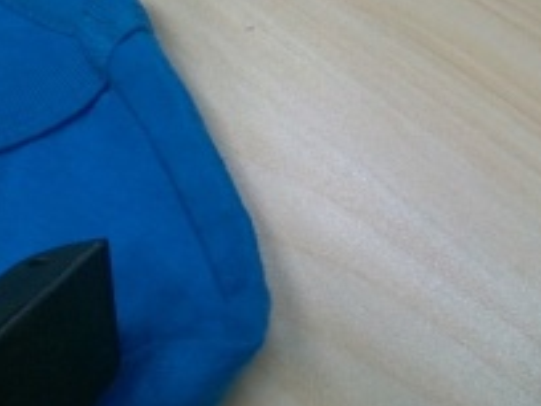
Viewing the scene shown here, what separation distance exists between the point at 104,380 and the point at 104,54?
0.221ft

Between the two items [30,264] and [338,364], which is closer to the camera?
[30,264]

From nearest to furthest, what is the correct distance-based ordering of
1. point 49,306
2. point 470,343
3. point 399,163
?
point 49,306, point 470,343, point 399,163

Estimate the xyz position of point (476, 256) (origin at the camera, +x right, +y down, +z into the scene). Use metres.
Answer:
(0.040, 0.010, 0.107)

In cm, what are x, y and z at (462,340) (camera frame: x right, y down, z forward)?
(3.5, 2.5, 10.0)

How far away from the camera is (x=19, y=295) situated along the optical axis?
7.0 centimetres

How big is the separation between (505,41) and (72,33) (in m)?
0.100

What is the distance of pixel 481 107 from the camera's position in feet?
0.410

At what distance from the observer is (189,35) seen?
142 mm

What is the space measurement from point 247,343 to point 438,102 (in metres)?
0.068

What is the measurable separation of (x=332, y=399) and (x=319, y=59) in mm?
77

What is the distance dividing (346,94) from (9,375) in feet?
0.297

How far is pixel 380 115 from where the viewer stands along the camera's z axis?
0.126m

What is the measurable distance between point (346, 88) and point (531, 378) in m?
0.072

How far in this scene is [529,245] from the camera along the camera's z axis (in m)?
0.107

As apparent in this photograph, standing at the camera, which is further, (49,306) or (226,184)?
(226,184)

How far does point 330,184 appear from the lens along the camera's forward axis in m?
0.118

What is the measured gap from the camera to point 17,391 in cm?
6.5

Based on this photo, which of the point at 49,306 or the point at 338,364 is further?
the point at 338,364

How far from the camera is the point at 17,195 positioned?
12.1cm

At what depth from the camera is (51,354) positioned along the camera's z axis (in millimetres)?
71

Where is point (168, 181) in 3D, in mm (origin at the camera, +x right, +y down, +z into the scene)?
(-17, -4, 103)

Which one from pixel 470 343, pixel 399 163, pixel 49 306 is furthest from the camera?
pixel 399 163
